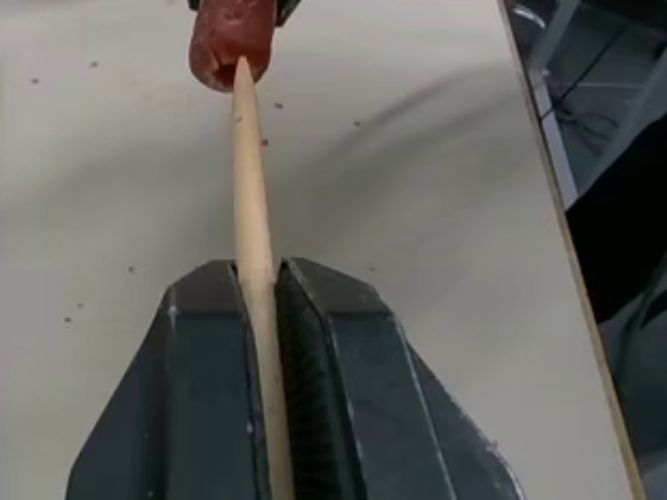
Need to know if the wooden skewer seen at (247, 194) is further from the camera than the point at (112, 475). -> yes
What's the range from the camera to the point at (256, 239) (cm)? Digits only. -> 10.7
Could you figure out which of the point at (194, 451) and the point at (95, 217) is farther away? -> point at (95, 217)
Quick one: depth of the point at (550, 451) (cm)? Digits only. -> 24.3
